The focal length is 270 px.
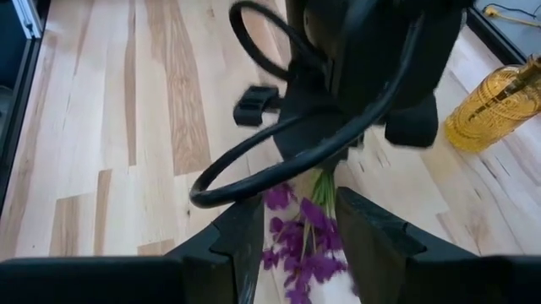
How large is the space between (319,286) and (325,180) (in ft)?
0.361

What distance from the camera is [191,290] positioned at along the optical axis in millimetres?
36

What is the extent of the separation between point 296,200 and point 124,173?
0.687ft

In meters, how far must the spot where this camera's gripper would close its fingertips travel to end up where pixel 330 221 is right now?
0.208

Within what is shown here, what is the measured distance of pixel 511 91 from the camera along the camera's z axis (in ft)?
0.943

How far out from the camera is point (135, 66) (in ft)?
1.384

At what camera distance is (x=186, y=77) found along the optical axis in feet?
1.358

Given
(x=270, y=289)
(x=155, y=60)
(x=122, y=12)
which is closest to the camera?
(x=270, y=289)

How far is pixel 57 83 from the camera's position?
1.306 feet

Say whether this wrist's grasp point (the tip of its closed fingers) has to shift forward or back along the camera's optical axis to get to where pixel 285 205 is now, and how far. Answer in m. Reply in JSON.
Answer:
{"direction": "forward", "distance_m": 0.206}

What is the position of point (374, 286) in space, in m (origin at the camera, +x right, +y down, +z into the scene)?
(0.026, 0.036, 0.073)

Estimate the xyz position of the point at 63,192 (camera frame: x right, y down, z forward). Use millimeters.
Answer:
(-246, 45, 315)

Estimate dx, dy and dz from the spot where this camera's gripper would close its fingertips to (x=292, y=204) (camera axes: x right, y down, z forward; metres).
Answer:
(0.010, 0.041, 0.207)

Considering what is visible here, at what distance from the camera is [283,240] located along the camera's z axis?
0.297m

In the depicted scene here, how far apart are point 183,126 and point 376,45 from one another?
295mm

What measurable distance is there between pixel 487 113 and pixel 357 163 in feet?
0.511

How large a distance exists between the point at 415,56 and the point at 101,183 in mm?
345

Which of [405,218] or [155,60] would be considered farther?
[155,60]

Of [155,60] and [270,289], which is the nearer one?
[270,289]

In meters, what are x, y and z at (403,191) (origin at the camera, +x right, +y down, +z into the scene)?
(0.157, 0.047, 0.333)

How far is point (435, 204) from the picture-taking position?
32.6 centimetres

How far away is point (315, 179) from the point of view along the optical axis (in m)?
0.330

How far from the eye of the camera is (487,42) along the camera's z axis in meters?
0.475

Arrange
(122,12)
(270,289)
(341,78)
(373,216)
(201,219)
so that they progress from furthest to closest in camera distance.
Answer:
(122,12)
(201,219)
(270,289)
(341,78)
(373,216)

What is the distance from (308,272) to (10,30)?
59.5 centimetres

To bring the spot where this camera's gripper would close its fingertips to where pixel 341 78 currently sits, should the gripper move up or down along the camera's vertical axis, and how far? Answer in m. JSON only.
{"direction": "up", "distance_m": 0.056}
